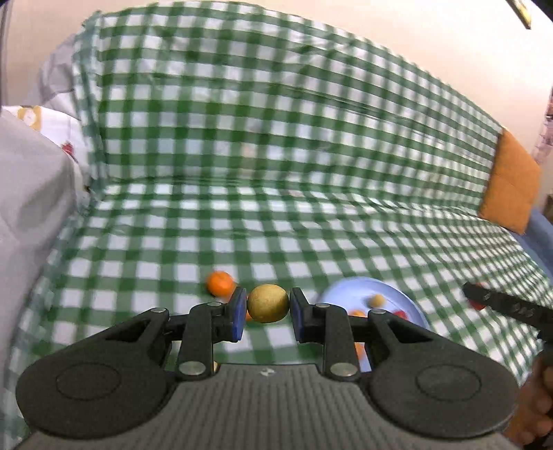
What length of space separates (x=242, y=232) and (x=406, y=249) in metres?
0.379

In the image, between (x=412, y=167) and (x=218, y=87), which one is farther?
(x=412, y=167)

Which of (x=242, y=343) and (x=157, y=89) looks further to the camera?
(x=157, y=89)

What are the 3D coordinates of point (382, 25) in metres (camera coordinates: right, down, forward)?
(0.325, -0.589, 0.508)

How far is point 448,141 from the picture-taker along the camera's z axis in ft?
2.204

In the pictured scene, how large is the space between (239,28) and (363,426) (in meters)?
0.605

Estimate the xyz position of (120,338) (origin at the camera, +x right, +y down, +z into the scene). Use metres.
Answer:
(-0.051, 0.037, 0.072)

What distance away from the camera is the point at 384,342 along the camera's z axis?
0.229 ft

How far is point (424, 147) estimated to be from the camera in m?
0.657

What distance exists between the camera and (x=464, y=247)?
24.48 inches

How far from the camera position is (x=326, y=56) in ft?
1.601

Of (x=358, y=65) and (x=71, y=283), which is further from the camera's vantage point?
(x=358, y=65)

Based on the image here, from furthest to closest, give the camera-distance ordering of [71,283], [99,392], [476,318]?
[476,318] > [71,283] > [99,392]

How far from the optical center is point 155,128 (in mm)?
466

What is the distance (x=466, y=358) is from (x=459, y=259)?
697 mm

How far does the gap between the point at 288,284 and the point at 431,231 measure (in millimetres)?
508

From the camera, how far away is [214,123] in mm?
501

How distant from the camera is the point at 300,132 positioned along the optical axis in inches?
22.23

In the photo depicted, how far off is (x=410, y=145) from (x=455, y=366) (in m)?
0.751

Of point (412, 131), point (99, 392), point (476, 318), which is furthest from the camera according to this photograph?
point (412, 131)

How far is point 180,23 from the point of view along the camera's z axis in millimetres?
383

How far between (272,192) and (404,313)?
0.382 m

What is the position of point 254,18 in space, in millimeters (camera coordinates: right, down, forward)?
(-34, -456, 415)
